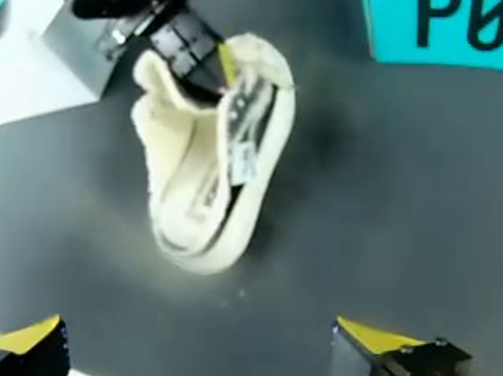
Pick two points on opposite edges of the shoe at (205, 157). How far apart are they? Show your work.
Physical size ≈ 12.9 cm
Endpoints: (148, 168), (284, 143)
Size in the image = √((284 − 148)² + (168 − 143)²) = 138 px
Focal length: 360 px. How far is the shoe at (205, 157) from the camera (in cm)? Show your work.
Depth = focal length × physical size / size in the image = 360 × 12.9 / 138 = 33.7 cm
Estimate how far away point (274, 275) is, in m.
0.300
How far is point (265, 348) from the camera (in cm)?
27.6
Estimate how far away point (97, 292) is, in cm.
36.7
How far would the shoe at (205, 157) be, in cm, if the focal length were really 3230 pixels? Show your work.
Depth = focal length × physical size / size in the image = 3230 × 12.9 / 138 = 301.9 cm
